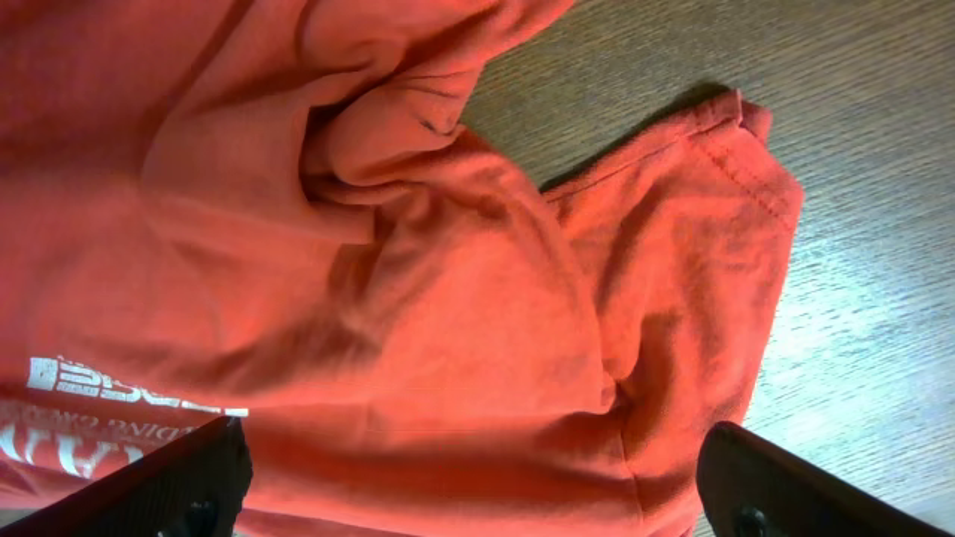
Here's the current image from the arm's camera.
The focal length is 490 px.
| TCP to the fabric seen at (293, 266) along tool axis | 0.107 m |
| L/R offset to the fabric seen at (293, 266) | Left by 0.074 m |
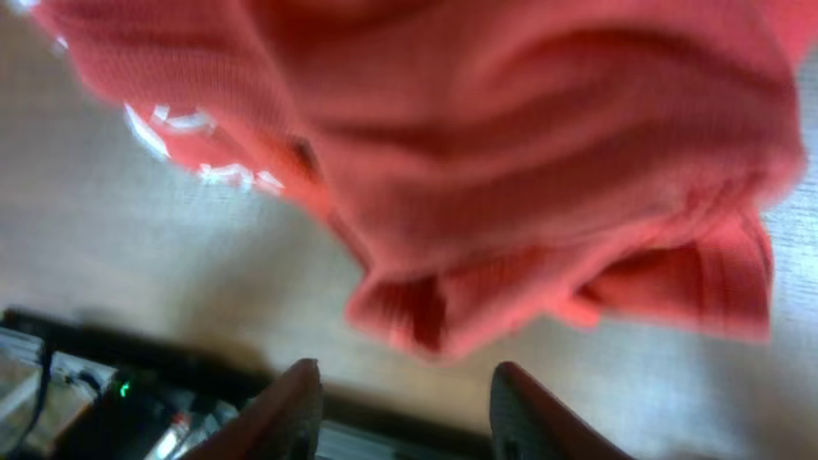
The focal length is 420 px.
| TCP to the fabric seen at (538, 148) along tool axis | 0.021 m |
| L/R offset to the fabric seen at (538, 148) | Right by 0.030 m |
